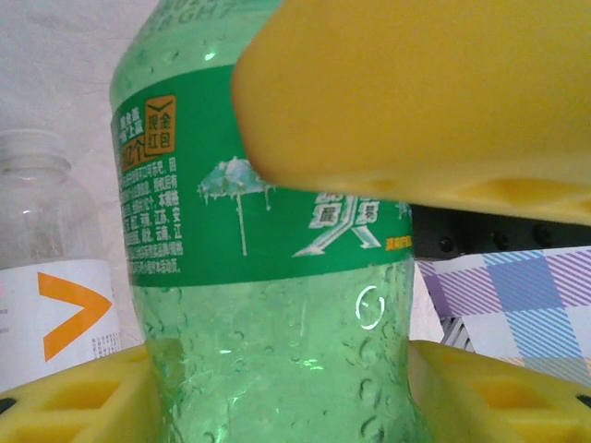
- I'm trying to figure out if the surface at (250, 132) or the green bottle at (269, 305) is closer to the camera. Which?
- The surface at (250, 132) is nearer the lens.
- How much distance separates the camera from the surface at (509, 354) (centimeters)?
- 64.2 centimeters from the camera.
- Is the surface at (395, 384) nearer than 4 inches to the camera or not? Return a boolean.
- True
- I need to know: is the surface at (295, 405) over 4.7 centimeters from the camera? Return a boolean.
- True
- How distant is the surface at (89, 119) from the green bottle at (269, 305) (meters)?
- Around 0.291 meters.
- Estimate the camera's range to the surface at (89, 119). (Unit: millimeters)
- Roughly 289 millimeters from the viewpoint.
